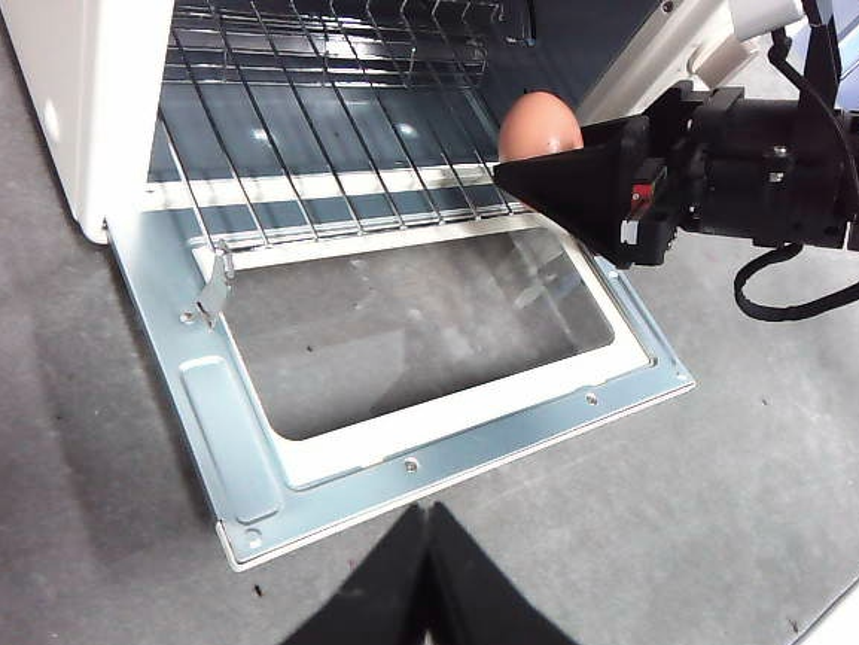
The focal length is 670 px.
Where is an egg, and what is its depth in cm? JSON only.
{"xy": [539, 125], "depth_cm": 37.0}
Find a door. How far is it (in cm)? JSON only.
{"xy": [240, 432], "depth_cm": 27.3}
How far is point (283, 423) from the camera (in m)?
0.328
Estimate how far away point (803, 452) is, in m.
0.494
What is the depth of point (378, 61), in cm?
45.5
